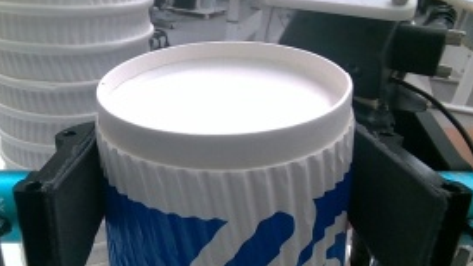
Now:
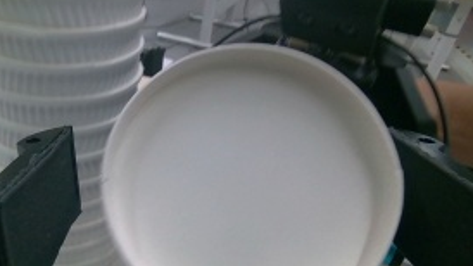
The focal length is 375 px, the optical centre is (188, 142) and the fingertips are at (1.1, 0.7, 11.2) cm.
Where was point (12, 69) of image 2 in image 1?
[29, 120]
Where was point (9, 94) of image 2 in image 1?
[26, 143]
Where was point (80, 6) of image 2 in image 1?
[88, 61]
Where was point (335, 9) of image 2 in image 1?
[335, 48]
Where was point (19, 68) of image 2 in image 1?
[35, 119]
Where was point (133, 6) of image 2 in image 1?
[139, 55]
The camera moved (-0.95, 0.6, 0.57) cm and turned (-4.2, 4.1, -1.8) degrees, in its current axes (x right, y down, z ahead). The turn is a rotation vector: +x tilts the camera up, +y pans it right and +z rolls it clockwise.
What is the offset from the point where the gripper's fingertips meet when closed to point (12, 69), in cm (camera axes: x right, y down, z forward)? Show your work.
In image 1: (29, 120)
Lens distortion: small
Corrected for the turn = (29, 120) rotated by (4.2, -4.1, 1.8) degrees = (-4, 85)
Parallax in x = -4 - 12 = -16 px
Pixels from centre = -4 - 188 = -192 px
Depth = (focal length * move right - pixels from centre * move ahead) / parallax = (375 * (-0.95) - (-192) * 0.57) / (-16) = (-356.25 - (-109.44)) / (-16) = -246.81 / (-16) = 15.4 cm
Right of the camera = (x - centre x) * depth / focal length = (12 - 188) * 15.4 / 375 = -7.2 cm
Down from the camera = (y - centre y) * depth / focal length = (69 - 142) * 15.4 / 375 = -3.0 cm
Offset = (right, down, depth) - fingertips = (-7.2, -3.0, 15.4) - (1.1, 0.7, 11.2) = (-8.3, -3.7, 4.2) cm
Between the fingers? no
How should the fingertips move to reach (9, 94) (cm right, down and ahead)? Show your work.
In image 1: (26, 143)
Lens distortion: small
Corrected for the turn = (26, 143) rotated by (4.2, -4.1, 1.8) degrees = (-7, 109)
Parallax in x = -7 - 9 = -16 px
Pixels from centre = -7 - 188 = -195 px
Depth = (focal length * move right - pixels from centre * move ahead) / parallax = (375 * (-0.95) - (-195) * 0.57) / (-16) = (-356.25 - (-111.15)) / (-16) = -245.1 / (-16) = 15.3 cm
Right of the camera = (x - centre x) * depth / focal length = (9 - 188) * 15.3 / 375 = -7.3 cm
Down from the camera = (y - centre y) * depth / focal length = (94 - 142) * 15.3 / 375 = -2.0 cm
Offset = (right, down, depth) - fingertips = (-7.3, -2.0, 15.3) - (1.1, 0.7, 11.2) = (-8.4, -2.7, 4.1) cm
Between the fingers? no
